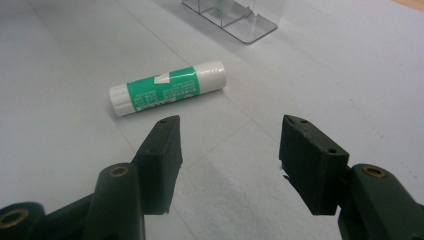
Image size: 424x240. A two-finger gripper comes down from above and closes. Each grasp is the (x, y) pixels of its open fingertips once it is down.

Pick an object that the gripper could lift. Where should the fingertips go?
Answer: [[172, 69], [188, 121]]

